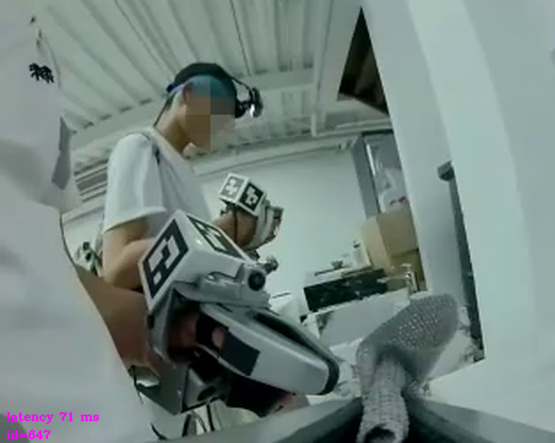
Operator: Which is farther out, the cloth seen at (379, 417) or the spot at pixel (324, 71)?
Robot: the spot at pixel (324, 71)
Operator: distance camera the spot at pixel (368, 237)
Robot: approx. 1.67 m
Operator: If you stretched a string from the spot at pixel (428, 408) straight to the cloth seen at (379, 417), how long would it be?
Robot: approx. 0.02 m
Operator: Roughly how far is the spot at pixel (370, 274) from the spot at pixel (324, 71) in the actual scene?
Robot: approx. 1.87 m
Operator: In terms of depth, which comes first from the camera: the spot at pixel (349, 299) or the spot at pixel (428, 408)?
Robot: the spot at pixel (428, 408)
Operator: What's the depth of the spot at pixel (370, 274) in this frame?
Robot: approx. 1.47 m
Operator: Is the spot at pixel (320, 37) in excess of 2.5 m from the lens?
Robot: no
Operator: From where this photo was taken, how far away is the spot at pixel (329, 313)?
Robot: approx. 0.99 m
